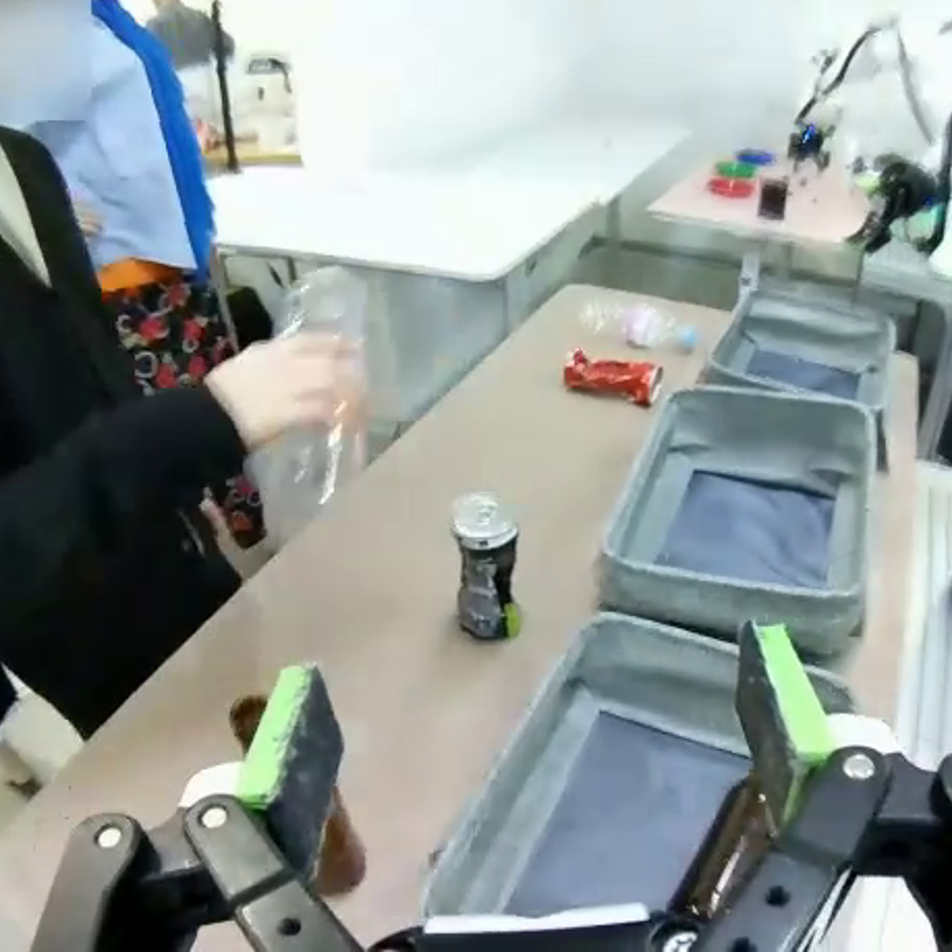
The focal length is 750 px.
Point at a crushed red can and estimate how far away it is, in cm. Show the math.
Location: (608, 378)
Edge pixels: (564, 365), (657, 386)
Apparent size = √((657 - 564)² + (386 - 365)²) = 95 px
Real size ≈ 12.3 cm
Distance from the camera = focal length · real size / apparent size = 750 · 12.3 / 95 = 97.1 cm
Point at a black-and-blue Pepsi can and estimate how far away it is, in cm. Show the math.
Location: (484, 567)
Edge pixels: (461, 566), (513, 566)
Apparent size = 513 - 461 = 52 px
Real size ≈ 4.1 cm
Distance from the camera = focal length · real size / apparent size = 750 · 4.1 / 52 = 59.1 cm
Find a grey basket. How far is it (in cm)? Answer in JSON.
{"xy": [801, 330], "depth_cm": 102.4}
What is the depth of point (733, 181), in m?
2.15
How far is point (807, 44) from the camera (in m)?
2.90
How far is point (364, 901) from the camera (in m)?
0.45
